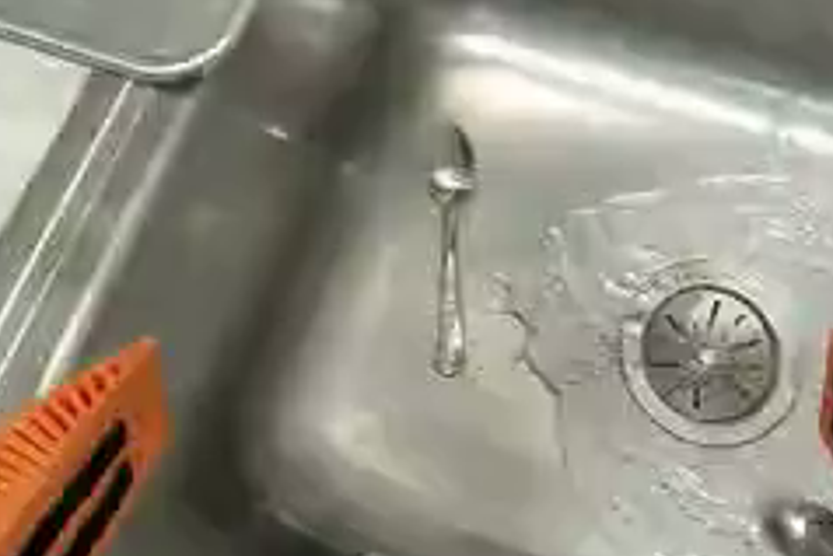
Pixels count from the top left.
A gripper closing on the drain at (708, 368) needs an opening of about 8.5 cm.
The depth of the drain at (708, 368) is 51.3 cm.
